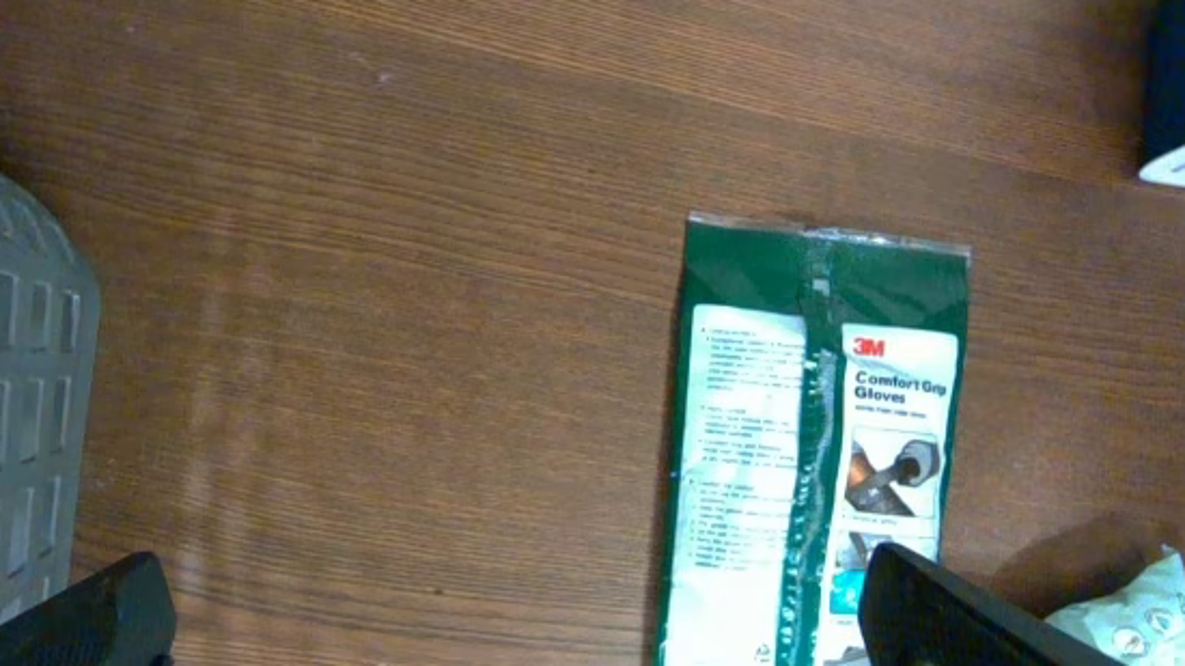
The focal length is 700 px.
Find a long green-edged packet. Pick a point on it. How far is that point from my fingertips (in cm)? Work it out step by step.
Where the fingertips would meet: pixel (514, 587), depth ≈ 9.5 cm
Long green-edged packet: pixel (824, 309), depth ≈ 32.6 cm
Forward = object depth - fingertip depth = 32.6 - 9.5 = 23.1 cm
Right of the fingertips ≈ 14.2 cm
Down from the fingertips ≈ -4.8 cm
Distance = sqrt(forward^2 + right^2 + down^2) = sqrt(23.1^2 + 14.2^2 + (-4.8)^2) = 27.5 cm
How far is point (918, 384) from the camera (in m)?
0.326
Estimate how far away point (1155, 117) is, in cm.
35.1
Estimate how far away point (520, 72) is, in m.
0.329
